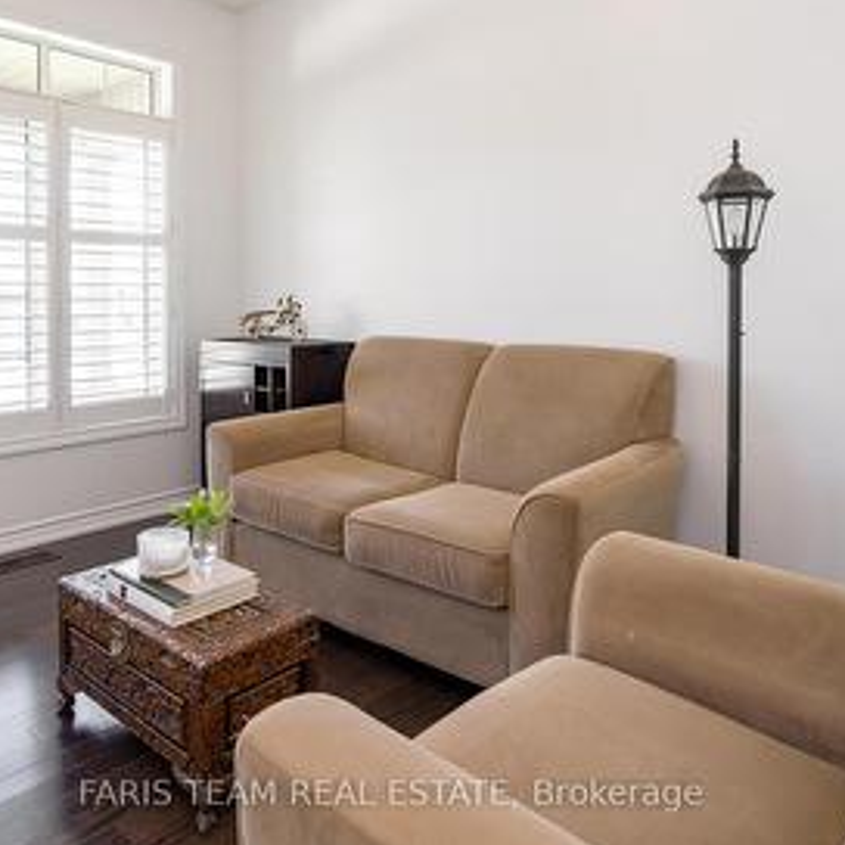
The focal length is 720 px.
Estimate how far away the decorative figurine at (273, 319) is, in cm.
387.9
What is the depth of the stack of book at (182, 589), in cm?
177.1
